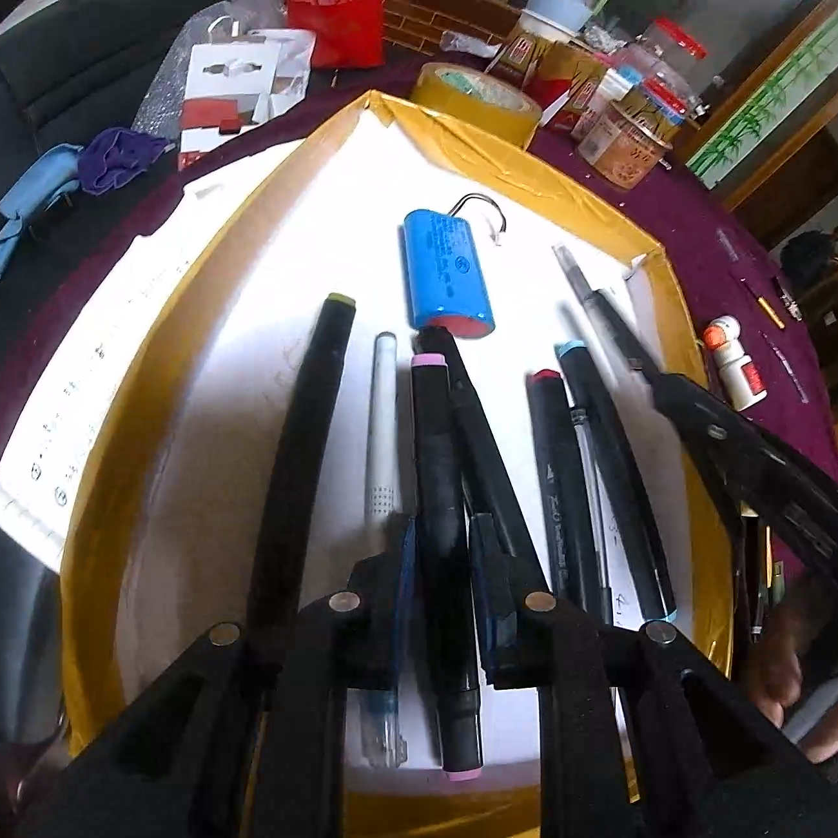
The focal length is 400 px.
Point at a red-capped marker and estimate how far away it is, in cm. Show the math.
Position in the image: (561, 477)
Opposite edges: (541, 497), (587, 492)
Size in pixels = sqrt((587 - 541)^2 + (497 - 492)^2) = 46 px
Actual size: about 1.9 cm
Distance = focal length * actual size / size in pixels = 400 * 1.9 / 46 = 16.5 cm
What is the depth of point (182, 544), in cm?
9.5
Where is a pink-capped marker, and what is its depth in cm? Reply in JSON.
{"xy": [445, 548], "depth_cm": 11.6}
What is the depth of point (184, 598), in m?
0.089
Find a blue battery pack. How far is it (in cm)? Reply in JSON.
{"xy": [448, 284], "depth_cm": 16.0}
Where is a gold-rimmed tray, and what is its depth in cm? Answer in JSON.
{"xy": [216, 271], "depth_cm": 10.7}
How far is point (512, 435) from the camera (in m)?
0.161
